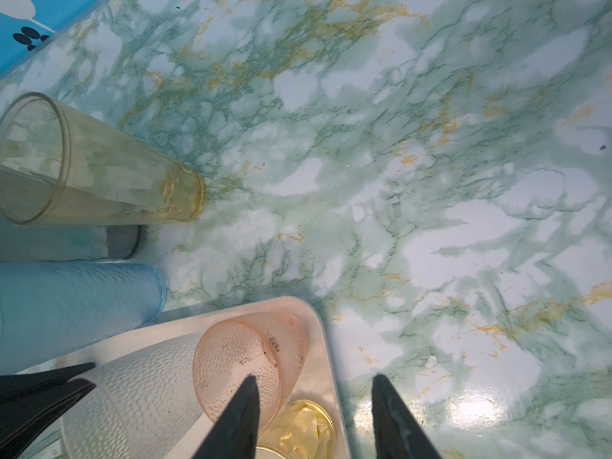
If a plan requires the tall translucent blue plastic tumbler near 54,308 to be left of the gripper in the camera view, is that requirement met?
yes
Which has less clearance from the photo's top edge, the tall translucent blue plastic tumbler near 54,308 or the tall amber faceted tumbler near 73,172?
the tall amber faceted tumbler
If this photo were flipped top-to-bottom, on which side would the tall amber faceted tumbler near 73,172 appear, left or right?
left
